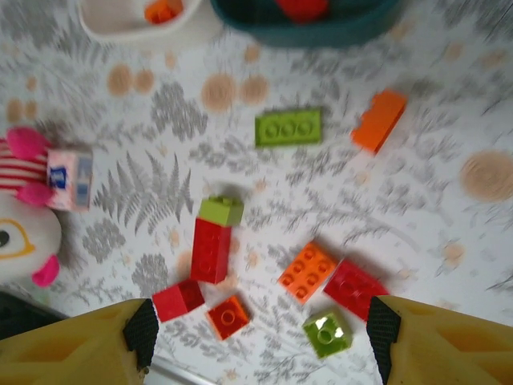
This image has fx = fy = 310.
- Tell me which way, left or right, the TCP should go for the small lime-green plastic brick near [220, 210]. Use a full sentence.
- Relative to my fingers, the small lime-green plastic brick near [220, 210] is on my left.
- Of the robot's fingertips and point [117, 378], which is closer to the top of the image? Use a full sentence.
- The robot's fingertips are closer to the top edge than point [117, 378].
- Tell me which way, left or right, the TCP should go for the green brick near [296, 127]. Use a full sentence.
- Relative to my fingers, the green brick near [296, 127] is on my right.
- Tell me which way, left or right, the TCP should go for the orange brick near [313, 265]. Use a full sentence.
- Relative to my fingers, the orange brick near [313, 265] is on my right.
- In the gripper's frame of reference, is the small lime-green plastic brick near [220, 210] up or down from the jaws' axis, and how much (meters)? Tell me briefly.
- Go 0.070 m down.
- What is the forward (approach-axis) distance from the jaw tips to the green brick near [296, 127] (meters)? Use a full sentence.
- For the fingertips to be even with the green brick near [296, 127], the arm must advance 0.218 m.
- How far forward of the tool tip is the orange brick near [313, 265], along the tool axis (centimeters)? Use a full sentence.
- The fingertips would draw even with the orange brick near [313, 265] after a forward move of 15.3 cm.
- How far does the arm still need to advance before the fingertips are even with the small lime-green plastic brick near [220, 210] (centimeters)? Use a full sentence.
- In the pointing direction, the distance still to close between the jaws and the small lime-green plastic brick near [220, 210] is 19.4 cm.
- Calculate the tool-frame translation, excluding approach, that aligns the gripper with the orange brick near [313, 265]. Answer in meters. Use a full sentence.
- It's 0.048 m right and 0.103 m down in the gripper's frame.
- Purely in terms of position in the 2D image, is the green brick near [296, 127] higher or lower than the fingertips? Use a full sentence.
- In the 2D image, the green brick near [296, 127] appears higher than the fingertips.
